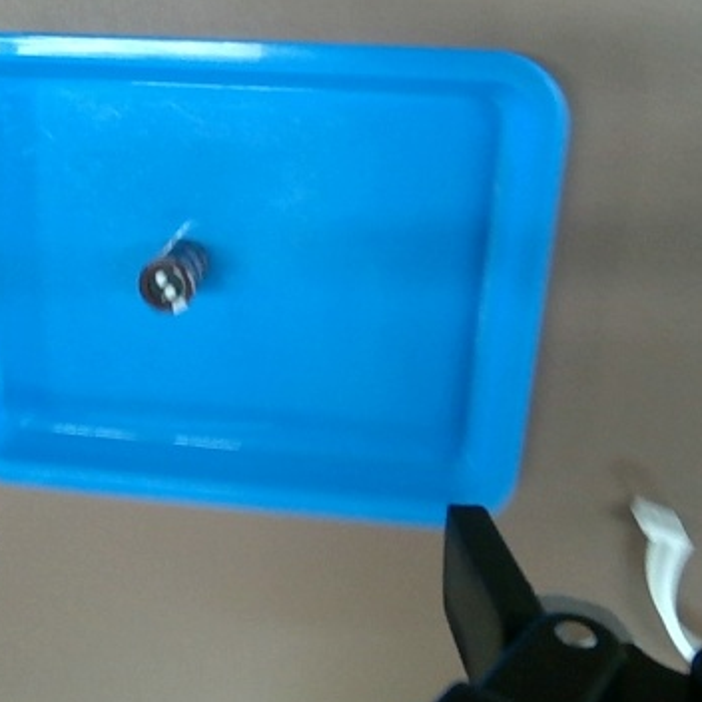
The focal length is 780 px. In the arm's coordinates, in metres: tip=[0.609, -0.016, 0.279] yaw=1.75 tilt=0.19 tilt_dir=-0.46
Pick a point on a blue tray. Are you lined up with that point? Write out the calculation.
Blue tray: at (367, 192)
Going straight down, the gripper lands at: (304, 247)
Error right in the image: about 0.034 m
Error up in the image: about 0.030 m
Image right, in the arm's axes = (cos(yaw), sin(yaw)) = (cos(1.75), sin(1.75)) = (-0.178, 0.984)
Image up, in the arm's axes = (-sin(yaw), cos(yaw)) = (-0.984, -0.178)
Move = error right * image right + error up * image up = 0.034 * (-0.178, 0.984) + 0.030 * (-0.984, -0.178) = (-0.036, 0.028) m
Goal = tip + move = (0.609, -0.016) + (-0.036, 0.028) = (0.573, 0.012) m
Length of the move = sqrt((-0.036)^2 + 0.028^2) = 0.046 m
Lined up (within 0.02 m)? 0.046 >= 0.02, so no
